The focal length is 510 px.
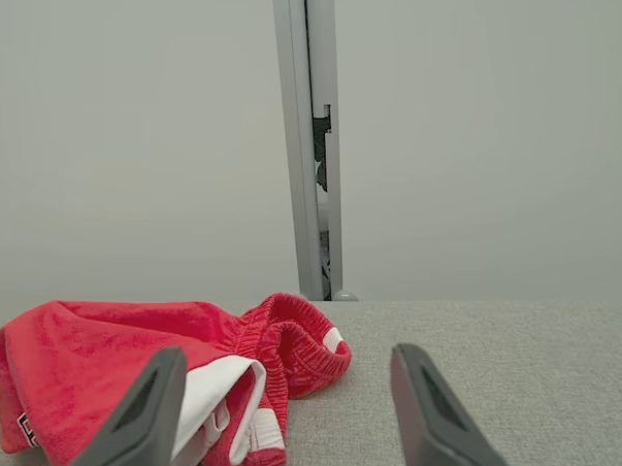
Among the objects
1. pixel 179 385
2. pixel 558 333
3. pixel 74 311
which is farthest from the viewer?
pixel 558 333

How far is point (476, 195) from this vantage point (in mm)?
676

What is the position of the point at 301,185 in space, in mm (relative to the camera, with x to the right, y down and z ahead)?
(-14, -64, 692)

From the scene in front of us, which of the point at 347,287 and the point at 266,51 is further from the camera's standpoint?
the point at 347,287

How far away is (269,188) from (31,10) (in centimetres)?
37.0

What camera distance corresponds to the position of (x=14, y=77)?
0.661 metres

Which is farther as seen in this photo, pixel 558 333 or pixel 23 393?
pixel 558 333

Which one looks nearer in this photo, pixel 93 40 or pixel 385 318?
pixel 385 318

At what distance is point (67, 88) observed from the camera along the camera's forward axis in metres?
0.662

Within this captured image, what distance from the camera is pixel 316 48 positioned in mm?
637

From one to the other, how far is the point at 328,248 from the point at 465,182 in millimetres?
201

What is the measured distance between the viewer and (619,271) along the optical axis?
69.2 cm

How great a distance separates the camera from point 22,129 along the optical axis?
685 millimetres

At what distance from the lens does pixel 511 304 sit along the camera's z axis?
43.2 cm

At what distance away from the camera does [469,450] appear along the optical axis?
76 millimetres

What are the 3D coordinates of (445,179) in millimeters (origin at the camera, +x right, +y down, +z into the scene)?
(170, -67, 673)

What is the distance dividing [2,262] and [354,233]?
21.27 inches

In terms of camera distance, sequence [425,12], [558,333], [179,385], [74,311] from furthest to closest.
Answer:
[425,12] > [558,333] > [74,311] > [179,385]

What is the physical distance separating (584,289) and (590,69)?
28.2cm

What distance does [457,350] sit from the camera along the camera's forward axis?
358 millimetres

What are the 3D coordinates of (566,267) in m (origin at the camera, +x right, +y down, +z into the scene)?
(0.339, 0.047, 0.697)

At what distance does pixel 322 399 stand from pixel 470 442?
9.36 inches

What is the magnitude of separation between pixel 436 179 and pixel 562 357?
360mm
